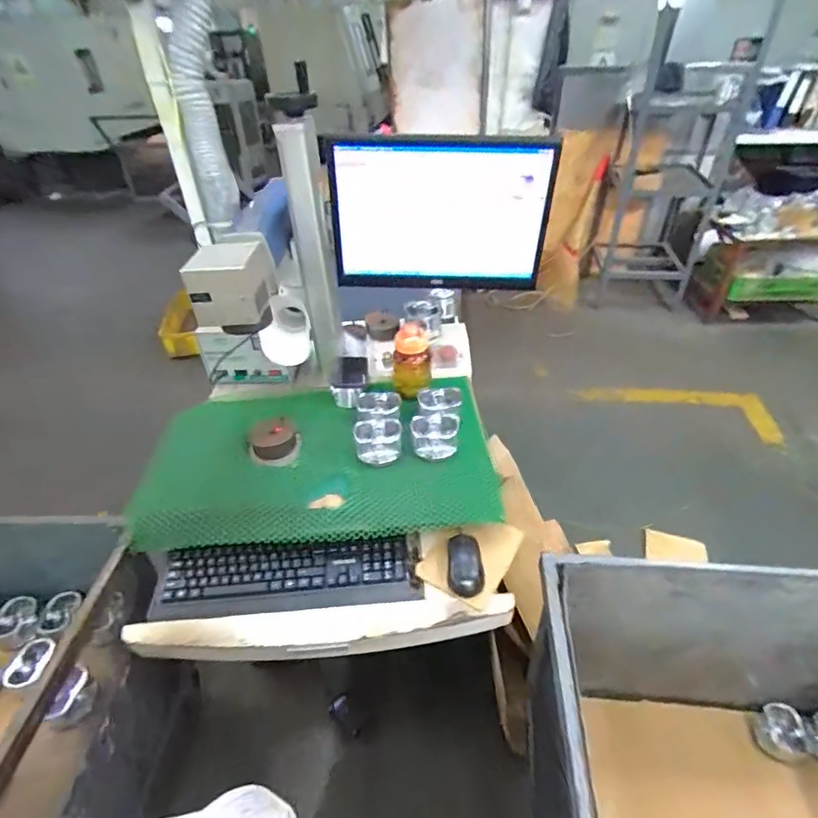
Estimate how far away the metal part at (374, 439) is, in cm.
99.8
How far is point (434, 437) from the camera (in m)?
0.981
